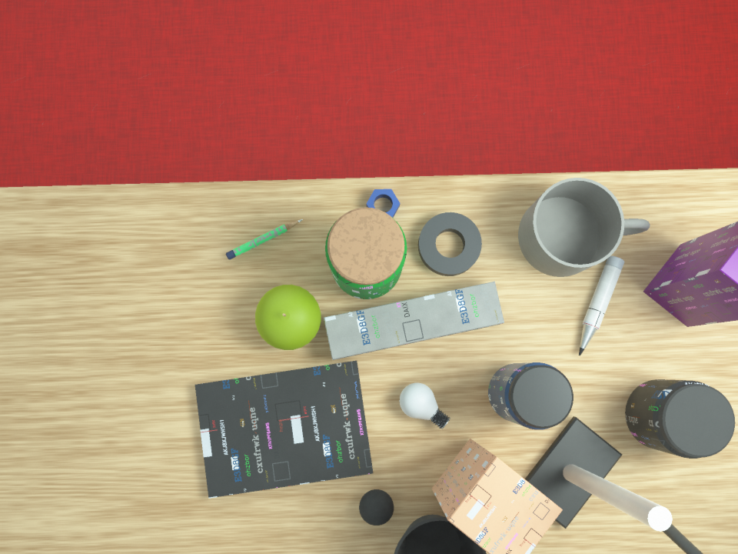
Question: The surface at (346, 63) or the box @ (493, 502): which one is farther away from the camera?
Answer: surface at (346, 63)

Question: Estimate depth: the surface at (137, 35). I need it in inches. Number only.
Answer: 66.3

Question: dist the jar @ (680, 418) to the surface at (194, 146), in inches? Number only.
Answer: 46.9

